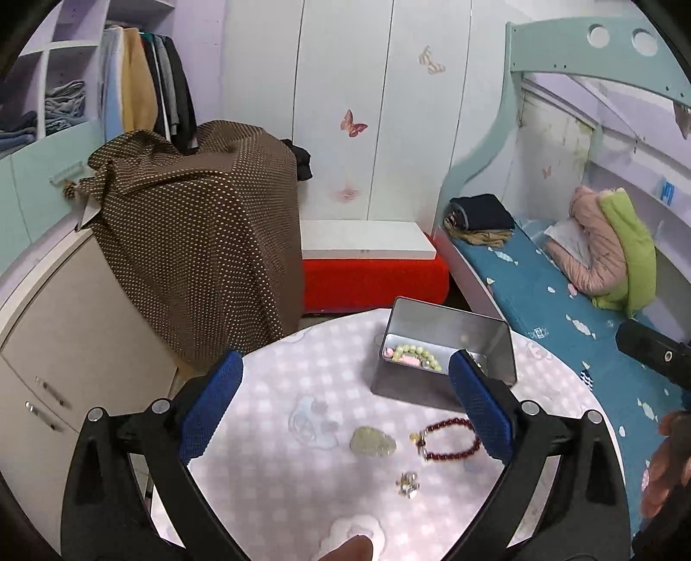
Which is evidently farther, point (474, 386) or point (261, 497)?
point (261, 497)

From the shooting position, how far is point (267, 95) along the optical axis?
3.068 ft

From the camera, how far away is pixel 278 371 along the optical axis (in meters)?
0.283

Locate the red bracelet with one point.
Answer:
(449, 439)

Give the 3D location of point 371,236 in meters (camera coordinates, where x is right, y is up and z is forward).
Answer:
(0.117, 0.192, 1.220)

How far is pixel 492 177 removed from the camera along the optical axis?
1.230 m

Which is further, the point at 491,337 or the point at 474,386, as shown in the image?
the point at 491,337

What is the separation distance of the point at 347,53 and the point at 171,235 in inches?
40.46

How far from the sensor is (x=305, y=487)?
0.592 feet

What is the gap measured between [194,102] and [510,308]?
1522 mm

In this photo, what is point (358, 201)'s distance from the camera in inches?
51.23

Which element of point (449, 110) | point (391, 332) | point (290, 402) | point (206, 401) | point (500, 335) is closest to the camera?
point (206, 401)

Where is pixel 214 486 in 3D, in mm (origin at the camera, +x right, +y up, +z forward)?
(-122, -194, 165)

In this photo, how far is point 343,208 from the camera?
131.8 centimetres

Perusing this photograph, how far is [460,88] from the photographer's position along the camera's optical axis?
3.125 feet

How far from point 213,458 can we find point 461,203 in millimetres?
1302

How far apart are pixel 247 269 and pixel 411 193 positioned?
1004mm

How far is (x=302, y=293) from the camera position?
3.583ft
